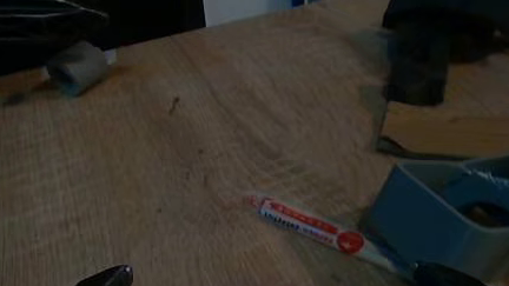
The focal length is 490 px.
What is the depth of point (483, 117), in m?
0.265
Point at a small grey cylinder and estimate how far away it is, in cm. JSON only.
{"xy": [78, 66], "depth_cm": 32.1}
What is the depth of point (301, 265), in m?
0.199
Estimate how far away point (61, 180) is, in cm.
25.4
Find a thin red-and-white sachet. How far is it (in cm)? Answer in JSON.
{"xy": [314, 223], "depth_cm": 21.2}
